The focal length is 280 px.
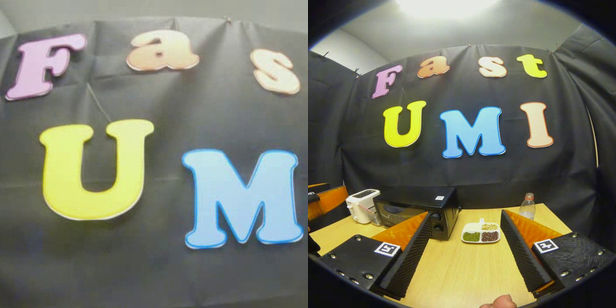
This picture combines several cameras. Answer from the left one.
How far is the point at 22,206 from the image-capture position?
0.76 meters

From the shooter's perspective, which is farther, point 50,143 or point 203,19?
point 203,19

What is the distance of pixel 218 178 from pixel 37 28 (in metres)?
1.17

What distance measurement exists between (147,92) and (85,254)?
0.62 metres

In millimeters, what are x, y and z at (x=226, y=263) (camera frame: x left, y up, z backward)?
(-209, -340, -706)

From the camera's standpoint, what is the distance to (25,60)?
3.344ft

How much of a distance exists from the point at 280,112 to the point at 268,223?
44.2 centimetres

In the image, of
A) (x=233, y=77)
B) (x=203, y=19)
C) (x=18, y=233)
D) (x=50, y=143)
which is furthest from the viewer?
(x=203, y=19)

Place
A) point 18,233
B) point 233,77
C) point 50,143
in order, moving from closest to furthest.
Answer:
point 18,233
point 50,143
point 233,77

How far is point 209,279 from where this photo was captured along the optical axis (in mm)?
688

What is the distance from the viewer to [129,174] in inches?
31.30

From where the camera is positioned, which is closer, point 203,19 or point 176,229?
point 176,229

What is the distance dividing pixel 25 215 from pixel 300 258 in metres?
0.85

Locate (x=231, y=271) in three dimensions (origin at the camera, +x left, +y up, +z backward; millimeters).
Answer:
(-222, -365, -697)

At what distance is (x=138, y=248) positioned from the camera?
0.72m

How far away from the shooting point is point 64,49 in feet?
3.35

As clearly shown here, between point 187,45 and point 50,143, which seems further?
point 187,45

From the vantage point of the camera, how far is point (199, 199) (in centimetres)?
77.6

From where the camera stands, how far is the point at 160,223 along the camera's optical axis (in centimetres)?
75.0

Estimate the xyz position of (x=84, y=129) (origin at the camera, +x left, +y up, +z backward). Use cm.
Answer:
(21.7, 9.2, -85.7)

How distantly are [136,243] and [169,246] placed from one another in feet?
0.31

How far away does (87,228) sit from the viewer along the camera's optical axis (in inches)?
29.08

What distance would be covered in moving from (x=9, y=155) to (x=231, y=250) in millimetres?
770
